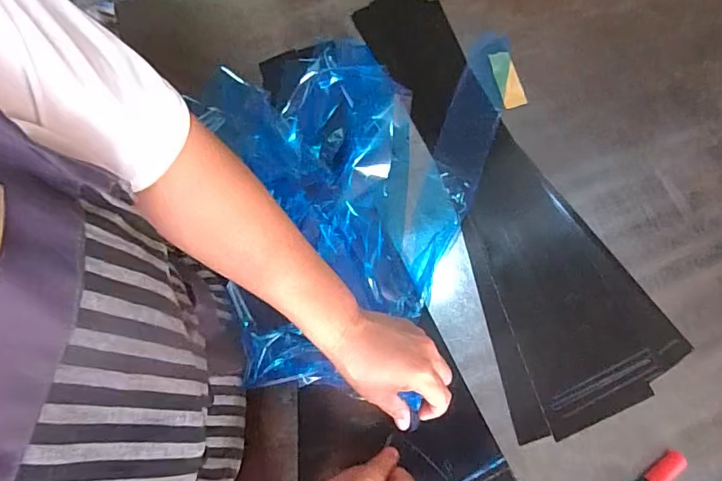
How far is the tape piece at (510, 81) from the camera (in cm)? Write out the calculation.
Edge pixels: (499, 52), (516, 109)
Physical size ≈ 7.2 cm
Apparent size = √((516 - 499)² + (109 - 52)²) = 59 px
Focal length ≈ 480 px
Distance = focal length · physical size / apparent size = 480 · 7.2 / 59 = 58.6 cm
